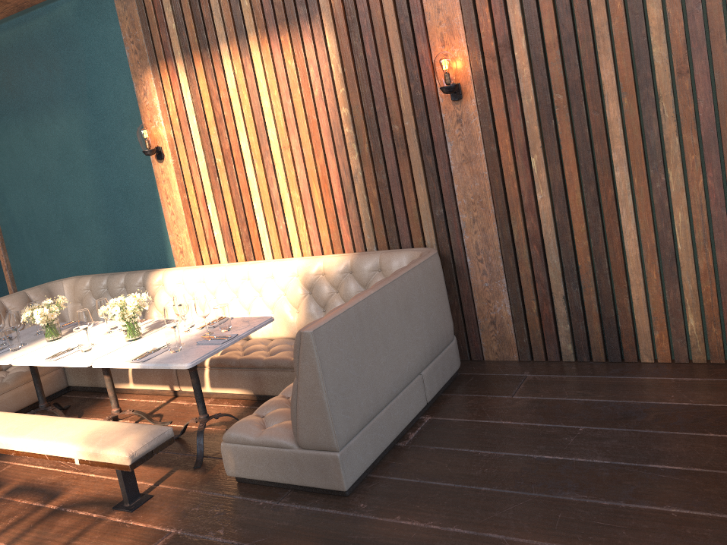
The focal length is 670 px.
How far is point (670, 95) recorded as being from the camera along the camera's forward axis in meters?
3.67

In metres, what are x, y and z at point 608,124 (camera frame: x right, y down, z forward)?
(1.44, -0.87, 3.87)

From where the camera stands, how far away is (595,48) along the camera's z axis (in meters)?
3.84

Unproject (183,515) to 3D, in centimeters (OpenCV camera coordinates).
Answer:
(-90, 121, 348)

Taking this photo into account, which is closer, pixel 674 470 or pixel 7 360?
pixel 674 470

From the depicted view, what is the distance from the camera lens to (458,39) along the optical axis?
13.7 feet

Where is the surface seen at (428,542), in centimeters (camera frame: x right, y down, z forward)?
(27, 112, 288)

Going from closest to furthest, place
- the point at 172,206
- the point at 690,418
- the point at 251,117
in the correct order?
the point at 690,418, the point at 251,117, the point at 172,206

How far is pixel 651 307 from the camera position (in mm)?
4051

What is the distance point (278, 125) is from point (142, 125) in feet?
4.29

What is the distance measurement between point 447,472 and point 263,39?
3.29 metres

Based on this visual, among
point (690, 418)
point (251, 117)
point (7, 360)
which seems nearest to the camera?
point (690, 418)

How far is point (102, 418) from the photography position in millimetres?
5072

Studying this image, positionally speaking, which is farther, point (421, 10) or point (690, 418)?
point (421, 10)

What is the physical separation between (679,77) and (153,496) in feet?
12.1

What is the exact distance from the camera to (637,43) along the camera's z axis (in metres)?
3.68

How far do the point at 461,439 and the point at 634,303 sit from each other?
1386 mm

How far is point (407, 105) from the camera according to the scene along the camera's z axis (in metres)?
4.45

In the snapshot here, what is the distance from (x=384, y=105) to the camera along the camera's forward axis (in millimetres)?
4539

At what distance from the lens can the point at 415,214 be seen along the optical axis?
15.3ft

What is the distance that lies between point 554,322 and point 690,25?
194 centimetres

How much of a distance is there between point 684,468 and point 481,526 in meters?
0.95

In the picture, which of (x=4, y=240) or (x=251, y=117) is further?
(x=4, y=240)
